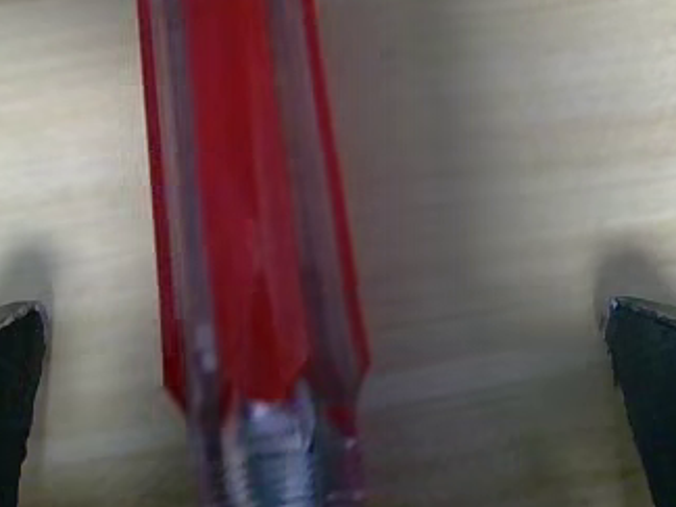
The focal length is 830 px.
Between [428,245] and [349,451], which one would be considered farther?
[428,245]

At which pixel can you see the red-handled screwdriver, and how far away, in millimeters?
(253, 272), 91 millimeters

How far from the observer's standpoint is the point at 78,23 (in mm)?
120

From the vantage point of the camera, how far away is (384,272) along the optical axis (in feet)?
0.37

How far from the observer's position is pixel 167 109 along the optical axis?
9.9 cm

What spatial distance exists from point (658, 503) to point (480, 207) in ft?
0.15

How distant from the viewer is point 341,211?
100 millimetres

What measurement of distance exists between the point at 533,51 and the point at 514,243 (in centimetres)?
3.1

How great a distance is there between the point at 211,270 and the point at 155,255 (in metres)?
0.01

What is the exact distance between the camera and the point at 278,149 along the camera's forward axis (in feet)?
0.32

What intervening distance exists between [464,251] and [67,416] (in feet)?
0.19

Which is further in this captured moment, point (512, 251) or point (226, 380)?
point (512, 251)

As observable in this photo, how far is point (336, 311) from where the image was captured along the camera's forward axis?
0.309 feet

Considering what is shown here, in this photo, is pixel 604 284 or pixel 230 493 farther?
pixel 604 284

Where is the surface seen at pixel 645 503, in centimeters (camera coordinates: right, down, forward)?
(3.8, 3.1, 10.6)

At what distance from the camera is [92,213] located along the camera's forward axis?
11.2cm

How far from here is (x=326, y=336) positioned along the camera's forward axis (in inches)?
3.64

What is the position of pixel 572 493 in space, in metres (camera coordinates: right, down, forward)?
(0.029, 0.030, 0.105)
